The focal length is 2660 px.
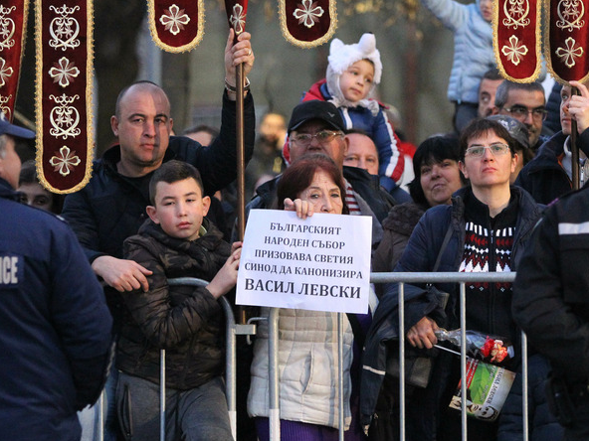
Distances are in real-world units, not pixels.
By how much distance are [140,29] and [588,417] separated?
26031mm

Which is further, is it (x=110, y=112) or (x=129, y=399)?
(x=110, y=112)

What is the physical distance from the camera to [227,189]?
17323mm

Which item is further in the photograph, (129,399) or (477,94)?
(477,94)

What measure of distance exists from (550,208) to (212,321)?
2596 mm

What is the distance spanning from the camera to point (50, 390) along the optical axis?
9594 millimetres

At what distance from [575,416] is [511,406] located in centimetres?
222

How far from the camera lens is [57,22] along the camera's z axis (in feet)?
40.5

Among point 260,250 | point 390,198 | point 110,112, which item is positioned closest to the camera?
point 260,250

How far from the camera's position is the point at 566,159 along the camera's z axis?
44.8ft

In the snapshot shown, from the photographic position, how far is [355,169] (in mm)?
14138

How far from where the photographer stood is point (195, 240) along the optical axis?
12.0m

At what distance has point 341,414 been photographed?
1138cm

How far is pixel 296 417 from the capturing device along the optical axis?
38.4ft

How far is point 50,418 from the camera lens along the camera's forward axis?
9554mm

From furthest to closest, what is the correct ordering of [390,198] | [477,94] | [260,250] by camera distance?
[477,94], [390,198], [260,250]

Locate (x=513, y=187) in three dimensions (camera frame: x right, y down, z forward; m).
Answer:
(1.02, -0.15, 12.31)

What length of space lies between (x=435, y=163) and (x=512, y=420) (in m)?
3.02

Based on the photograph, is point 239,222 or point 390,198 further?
point 390,198

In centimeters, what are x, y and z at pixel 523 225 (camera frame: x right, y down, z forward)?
(103, 2, 1197)

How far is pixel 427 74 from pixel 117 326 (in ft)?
115

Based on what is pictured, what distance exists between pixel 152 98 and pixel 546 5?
1996 millimetres

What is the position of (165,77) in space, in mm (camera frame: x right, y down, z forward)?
(-2068, -2292, 42702)
